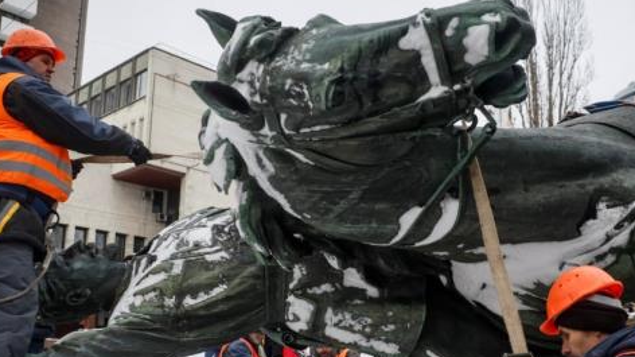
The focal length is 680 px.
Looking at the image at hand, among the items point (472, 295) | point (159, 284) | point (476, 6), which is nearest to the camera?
point (476, 6)

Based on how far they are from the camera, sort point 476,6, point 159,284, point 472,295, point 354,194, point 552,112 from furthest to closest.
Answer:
point 552,112 > point 159,284 > point 472,295 > point 354,194 > point 476,6

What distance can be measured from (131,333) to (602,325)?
1.88 metres

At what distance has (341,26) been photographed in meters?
1.88

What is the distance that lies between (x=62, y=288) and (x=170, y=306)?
2.19 ft

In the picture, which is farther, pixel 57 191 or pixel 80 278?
pixel 80 278

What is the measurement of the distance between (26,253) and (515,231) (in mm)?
1710

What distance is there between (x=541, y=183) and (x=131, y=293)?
1.83 meters

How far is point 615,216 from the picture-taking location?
2212mm

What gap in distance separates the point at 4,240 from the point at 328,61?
1402 mm

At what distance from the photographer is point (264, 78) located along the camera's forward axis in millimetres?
1865

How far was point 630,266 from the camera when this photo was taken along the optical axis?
2.25m

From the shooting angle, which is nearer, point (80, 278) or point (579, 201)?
point (579, 201)

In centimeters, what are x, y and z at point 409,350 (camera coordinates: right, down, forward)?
(35, 66, 260)

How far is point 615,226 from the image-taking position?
2.22m

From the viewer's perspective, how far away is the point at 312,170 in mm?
1993

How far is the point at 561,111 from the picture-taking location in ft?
42.1

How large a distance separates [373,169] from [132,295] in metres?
1.51

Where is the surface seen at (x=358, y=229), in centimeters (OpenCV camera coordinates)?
(13, 16, 213)

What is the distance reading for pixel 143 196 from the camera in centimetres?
2540

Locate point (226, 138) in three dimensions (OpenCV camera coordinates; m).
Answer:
(-0.28, -0.12, 2.09)

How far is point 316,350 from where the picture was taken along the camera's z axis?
8.14 metres

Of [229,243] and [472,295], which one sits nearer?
[472,295]
